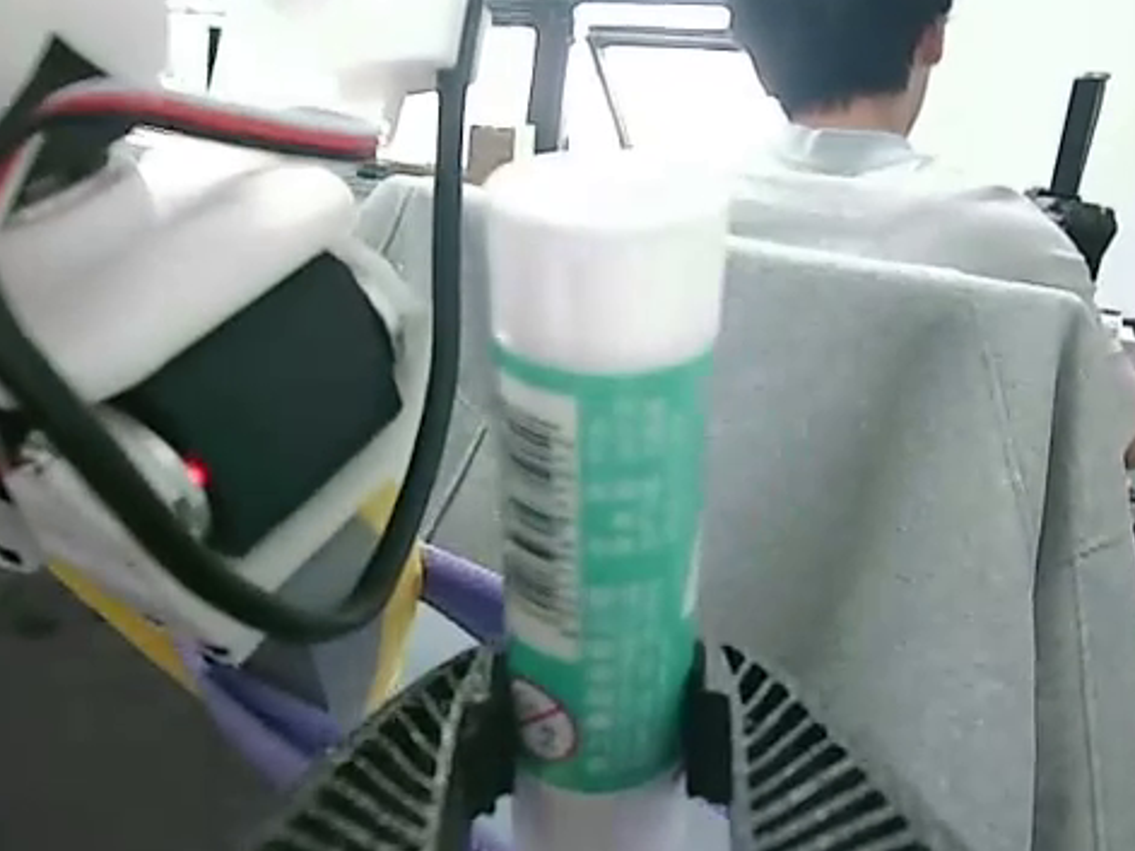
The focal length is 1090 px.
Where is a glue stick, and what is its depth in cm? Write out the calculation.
Location: (601, 517)
Endpoints: (504, 532), (697, 532)
Apparent size = 697 − 504 = 193 px
Physical size ≈ 2.0 cm
Depth = focal length × physical size / apparent size = 1090 × 2.0 / 193 = 11.3 cm
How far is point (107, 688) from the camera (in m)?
0.459
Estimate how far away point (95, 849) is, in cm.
35.9
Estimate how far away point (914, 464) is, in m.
0.595
